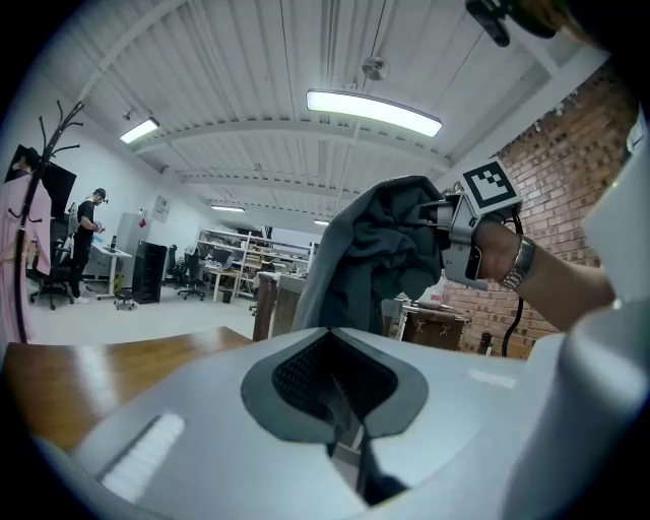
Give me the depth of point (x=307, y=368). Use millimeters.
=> 76 millimeters
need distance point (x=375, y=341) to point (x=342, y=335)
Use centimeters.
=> 2.1 centimeters
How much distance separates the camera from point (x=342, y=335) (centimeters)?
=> 9.0 centimeters
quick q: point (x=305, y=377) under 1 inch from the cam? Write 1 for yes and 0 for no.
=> 0
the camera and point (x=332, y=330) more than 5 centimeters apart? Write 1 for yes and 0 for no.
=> 1
